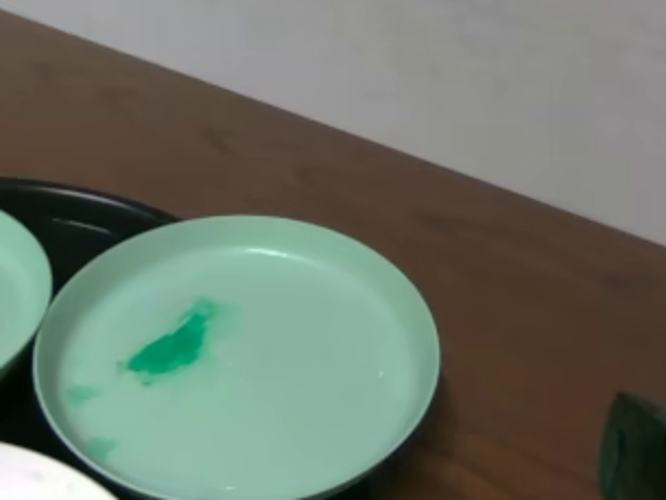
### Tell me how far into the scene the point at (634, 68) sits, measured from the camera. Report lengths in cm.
53.3 centimeters

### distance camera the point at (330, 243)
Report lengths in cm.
40.0 centimeters

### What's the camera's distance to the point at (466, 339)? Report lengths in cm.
42.8 centimeters

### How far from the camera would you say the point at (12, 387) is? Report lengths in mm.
309 millimeters

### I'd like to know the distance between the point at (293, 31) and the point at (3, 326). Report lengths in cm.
38.6 centimeters

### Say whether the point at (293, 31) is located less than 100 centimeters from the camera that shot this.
yes

